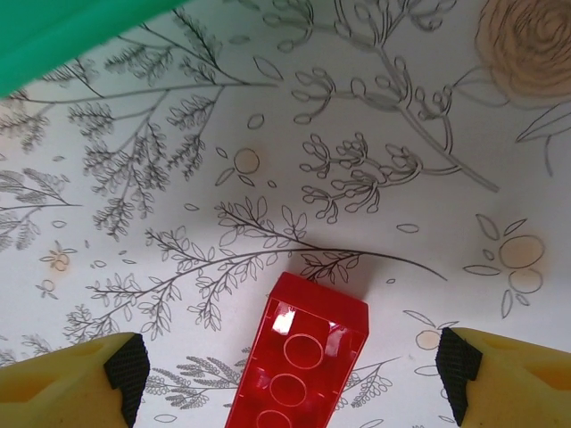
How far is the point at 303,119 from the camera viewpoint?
0.373ft

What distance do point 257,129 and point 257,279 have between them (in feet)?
0.179

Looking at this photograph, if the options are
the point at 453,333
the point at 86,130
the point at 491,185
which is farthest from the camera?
the point at 86,130

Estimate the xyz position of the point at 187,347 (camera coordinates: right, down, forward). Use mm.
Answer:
(-42, 56, 144)

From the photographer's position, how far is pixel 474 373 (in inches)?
3.04

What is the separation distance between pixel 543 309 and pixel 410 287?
4.2cm

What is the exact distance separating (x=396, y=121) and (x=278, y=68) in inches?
1.62

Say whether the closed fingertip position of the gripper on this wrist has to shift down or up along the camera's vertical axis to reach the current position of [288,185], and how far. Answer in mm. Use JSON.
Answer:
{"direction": "up", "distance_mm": 45}

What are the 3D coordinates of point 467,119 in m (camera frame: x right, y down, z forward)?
(0.054, -0.028, 0.104)

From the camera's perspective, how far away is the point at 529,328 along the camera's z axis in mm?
114

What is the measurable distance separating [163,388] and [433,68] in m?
0.163

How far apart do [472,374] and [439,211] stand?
0.051m

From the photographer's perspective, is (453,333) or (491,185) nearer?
(453,333)

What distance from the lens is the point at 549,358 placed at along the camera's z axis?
0.071 meters

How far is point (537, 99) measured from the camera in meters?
0.099

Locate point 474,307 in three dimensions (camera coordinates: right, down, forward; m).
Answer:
(0.063, 0.031, 0.116)

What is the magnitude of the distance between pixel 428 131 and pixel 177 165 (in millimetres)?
86

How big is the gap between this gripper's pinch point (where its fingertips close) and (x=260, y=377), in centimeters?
2.9

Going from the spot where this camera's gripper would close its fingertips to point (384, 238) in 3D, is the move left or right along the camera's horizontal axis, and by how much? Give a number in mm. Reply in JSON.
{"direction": "right", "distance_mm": 31}

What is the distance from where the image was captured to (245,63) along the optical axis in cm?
11.3

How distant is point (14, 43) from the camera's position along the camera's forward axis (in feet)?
0.293

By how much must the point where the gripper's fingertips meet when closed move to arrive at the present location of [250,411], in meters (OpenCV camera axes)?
(-0.014, 0.032, 0.024)

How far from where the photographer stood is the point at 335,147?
114 mm

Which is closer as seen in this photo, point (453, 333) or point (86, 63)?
point (453, 333)

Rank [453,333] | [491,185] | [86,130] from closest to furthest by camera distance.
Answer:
[453,333] < [491,185] < [86,130]

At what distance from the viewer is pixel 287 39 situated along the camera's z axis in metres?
0.109
